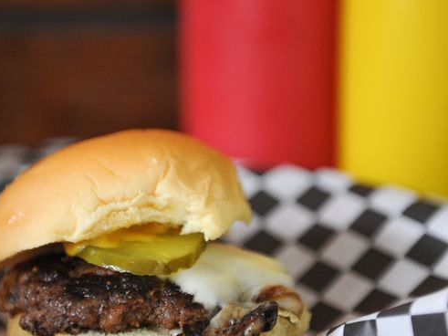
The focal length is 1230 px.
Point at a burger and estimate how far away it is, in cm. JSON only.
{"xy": [135, 269], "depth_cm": 36.0}
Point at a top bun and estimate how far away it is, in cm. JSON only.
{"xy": [110, 195], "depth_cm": 36.1}
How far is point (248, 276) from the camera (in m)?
0.381
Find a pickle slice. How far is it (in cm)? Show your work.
Position in the image: (145, 253)
Edges: (70, 255), (205, 246)
Size in pixels = √((205 - 70)² + (255 - 246)²) = 135 px
True size ≈ 4.0 cm
Depth = focal length · true size / size in pixels = 1230 · 4.0 / 135 = 36.4 cm
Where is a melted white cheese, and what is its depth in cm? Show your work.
Position in the image: (229, 275)
Edges: (168, 278), (285, 270)
Size in pixels = √((285 - 168)² + (278 - 270)²) = 117 px
True size ≈ 3.6 cm
Depth = focal length · true size / size in pixels = 1230 · 3.6 / 117 = 37.8 cm
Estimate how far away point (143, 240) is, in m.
0.370
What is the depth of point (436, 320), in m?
0.332
